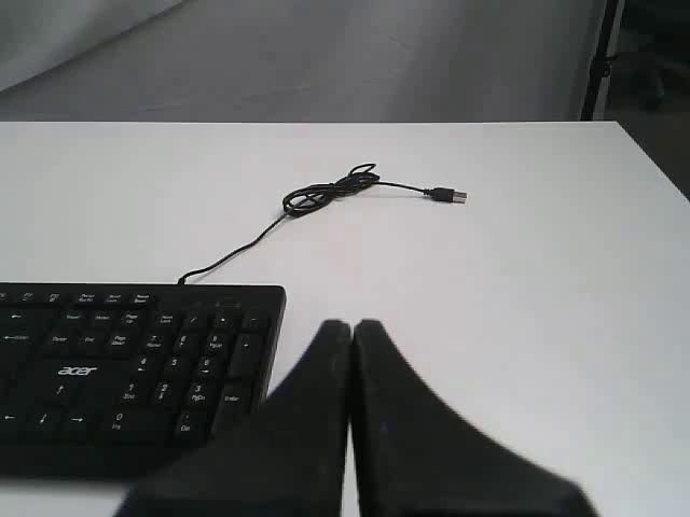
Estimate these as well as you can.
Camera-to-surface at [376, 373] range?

0.090 m.

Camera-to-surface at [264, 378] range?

0.299 m.

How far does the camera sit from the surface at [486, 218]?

0.480 m.

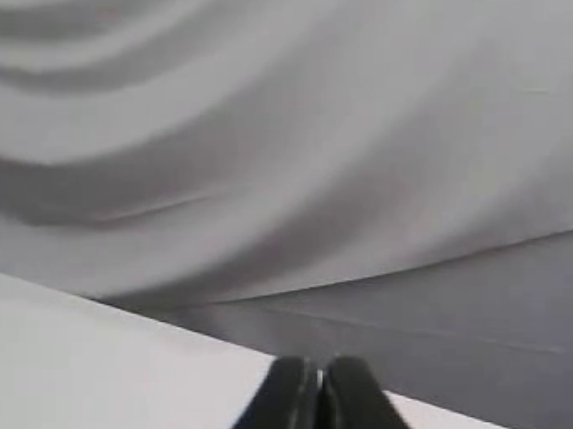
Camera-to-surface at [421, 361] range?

1.318 m.

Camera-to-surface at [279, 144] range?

1.288 m.

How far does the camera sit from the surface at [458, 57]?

1.115 m.

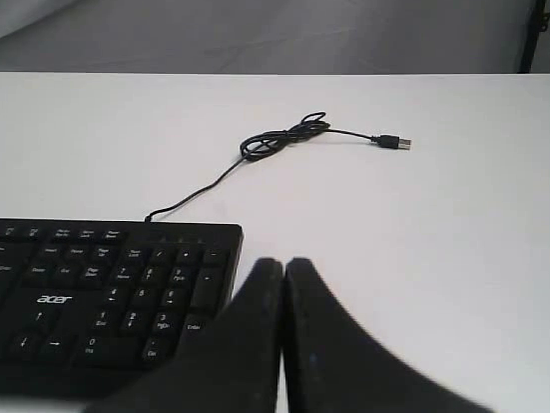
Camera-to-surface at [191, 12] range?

1.085 m.

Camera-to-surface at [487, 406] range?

0.278 m.

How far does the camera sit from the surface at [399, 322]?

0.326 m.

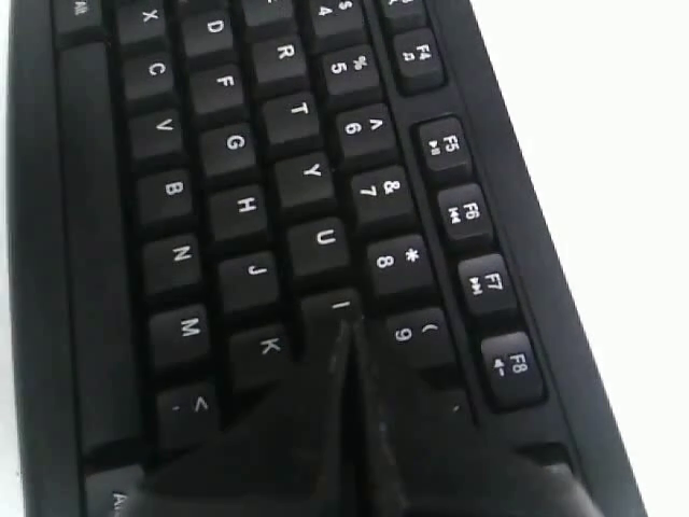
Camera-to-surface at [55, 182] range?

0.146 m.

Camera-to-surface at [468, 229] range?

0.128 m.

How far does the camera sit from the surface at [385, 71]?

0.145 m.

